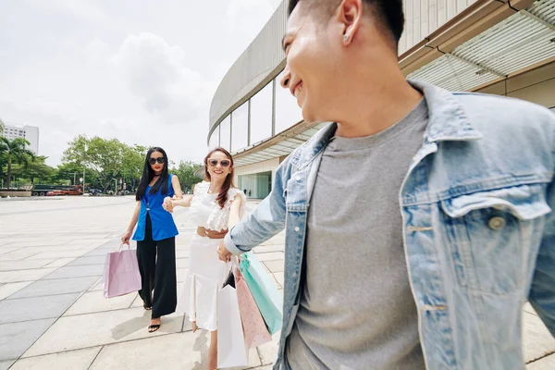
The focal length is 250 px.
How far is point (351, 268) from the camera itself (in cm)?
81

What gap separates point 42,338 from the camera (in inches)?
96.3

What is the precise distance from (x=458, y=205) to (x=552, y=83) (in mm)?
8086

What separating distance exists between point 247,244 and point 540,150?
1.10 meters

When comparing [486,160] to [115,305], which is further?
[115,305]

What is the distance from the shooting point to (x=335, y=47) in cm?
78

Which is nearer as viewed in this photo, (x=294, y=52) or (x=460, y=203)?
(x=460, y=203)

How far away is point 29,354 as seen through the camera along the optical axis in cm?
221

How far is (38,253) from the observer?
5.42m

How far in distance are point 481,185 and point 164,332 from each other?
304cm

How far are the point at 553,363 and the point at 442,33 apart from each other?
520 centimetres

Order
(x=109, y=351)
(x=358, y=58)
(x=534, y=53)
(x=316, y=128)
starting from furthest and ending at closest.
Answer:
1. (x=316, y=128)
2. (x=534, y=53)
3. (x=109, y=351)
4. (x=358, y=58)

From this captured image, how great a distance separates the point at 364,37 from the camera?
79 cm

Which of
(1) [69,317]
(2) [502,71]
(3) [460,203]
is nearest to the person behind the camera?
(3) [460,203]

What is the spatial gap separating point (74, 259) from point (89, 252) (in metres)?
0.60

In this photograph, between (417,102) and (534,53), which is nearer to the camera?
(417,102)

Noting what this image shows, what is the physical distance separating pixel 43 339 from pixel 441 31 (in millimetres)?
7417

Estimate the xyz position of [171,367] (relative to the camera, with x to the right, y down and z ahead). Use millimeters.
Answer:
(-891, 1537, 2100)

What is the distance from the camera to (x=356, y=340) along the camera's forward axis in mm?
805

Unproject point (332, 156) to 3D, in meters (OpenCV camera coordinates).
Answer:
(0.21, -0.11, 0.95)

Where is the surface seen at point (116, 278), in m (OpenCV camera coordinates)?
(-1.77, 1.03, 2.73)

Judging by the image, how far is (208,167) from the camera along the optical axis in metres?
2.52

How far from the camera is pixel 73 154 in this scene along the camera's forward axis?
40.9 meters
